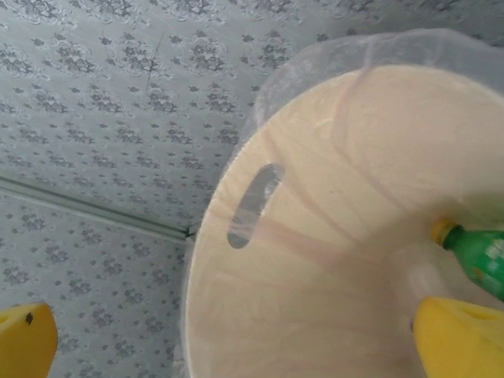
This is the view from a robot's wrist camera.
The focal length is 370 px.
Which direction, left or right, aligns the end effector with the green bottle @ (496, 262)?
right

Measured only along the gripper's pointing direction, how far away from the fingertips is the green bottle @ (496, 262)?
199 mm

